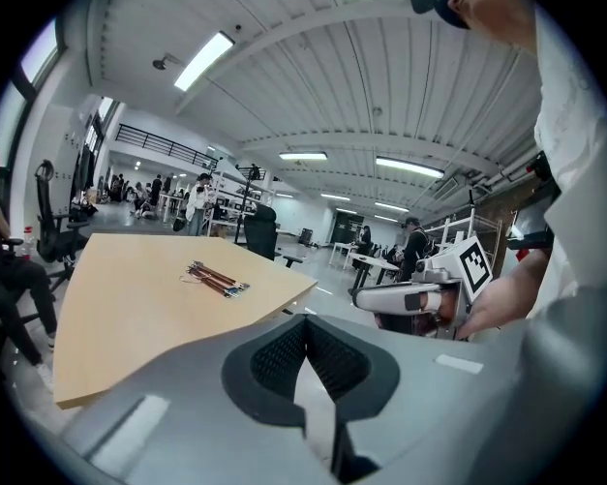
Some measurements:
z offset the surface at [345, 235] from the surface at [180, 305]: 16 ft
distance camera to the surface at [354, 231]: 16 ft
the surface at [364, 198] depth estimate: 15 ft
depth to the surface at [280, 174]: 16 ft
